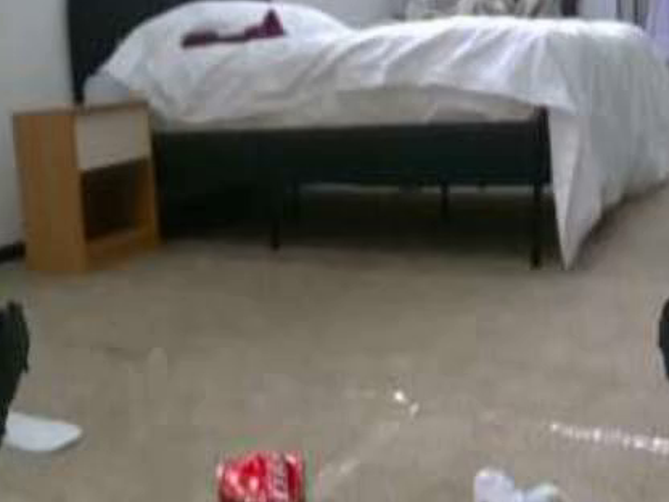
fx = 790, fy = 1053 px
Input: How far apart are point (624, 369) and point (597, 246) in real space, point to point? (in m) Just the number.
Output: 1.01
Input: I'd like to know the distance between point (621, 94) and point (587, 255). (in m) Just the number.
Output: 0.66
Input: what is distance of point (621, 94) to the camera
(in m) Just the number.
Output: 2.92
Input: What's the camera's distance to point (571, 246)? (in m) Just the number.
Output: 2.31
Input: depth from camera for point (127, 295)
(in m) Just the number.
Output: 2.43
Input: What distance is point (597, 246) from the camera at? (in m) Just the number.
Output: 2.56
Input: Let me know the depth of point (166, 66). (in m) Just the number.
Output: 3.06
